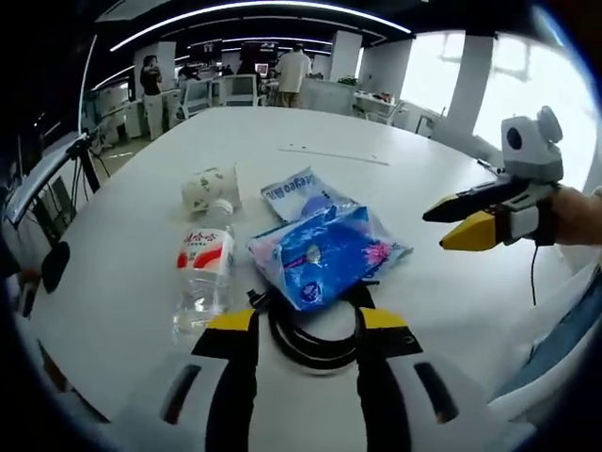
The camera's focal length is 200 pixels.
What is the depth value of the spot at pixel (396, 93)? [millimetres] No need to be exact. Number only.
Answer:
3471
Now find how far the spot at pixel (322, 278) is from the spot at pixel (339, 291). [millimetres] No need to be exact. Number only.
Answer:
20
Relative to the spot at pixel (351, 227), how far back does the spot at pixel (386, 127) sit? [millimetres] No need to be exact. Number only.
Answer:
667
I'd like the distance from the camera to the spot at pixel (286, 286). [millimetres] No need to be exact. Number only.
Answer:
163
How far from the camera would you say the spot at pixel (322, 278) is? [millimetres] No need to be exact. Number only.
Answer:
179
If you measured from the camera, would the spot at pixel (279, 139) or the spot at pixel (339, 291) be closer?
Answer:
spot at pixel (339, 291)
